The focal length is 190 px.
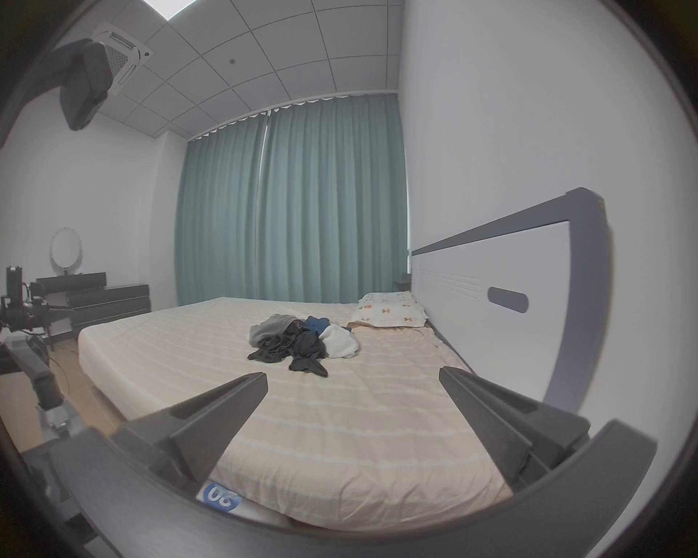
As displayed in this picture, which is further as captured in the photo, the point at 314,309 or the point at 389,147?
the point at 389,147

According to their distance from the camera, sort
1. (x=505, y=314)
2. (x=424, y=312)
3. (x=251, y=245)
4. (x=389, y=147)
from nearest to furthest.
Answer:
(x=505, y=314), (x=424, y=312), (x=389, y=147), (x=251, y=245)

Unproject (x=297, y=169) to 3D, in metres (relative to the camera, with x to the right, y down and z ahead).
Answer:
(-0.582, -1.247, 1.930)

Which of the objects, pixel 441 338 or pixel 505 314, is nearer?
pixel 505 314

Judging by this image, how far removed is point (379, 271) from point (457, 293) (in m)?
1.34

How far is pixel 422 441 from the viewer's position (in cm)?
28.3

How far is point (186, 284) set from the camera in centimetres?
225.7

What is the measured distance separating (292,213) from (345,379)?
1.88 m

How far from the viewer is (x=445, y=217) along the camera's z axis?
0.77 metres

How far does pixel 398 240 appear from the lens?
1.89 m

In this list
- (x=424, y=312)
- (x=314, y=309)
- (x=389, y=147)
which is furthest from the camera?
(x=389, y=147)

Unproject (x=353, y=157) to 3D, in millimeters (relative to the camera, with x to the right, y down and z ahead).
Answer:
(56, -1328, 1850)

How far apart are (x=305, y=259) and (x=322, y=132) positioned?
1533 millimetres

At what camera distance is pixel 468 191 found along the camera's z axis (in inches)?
21.02

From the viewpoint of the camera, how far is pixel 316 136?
1874 mm

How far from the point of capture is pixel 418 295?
124.3cm

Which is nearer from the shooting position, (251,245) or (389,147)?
(389,147)

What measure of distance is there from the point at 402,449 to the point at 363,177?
6.956 feet

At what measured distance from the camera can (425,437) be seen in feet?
0.96

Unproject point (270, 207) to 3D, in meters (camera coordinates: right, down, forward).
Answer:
(-0.904, -0.825, 2.004)

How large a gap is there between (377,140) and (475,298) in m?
2.06

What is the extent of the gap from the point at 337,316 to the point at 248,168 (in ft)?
7.18

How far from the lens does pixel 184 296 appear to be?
2277 mm
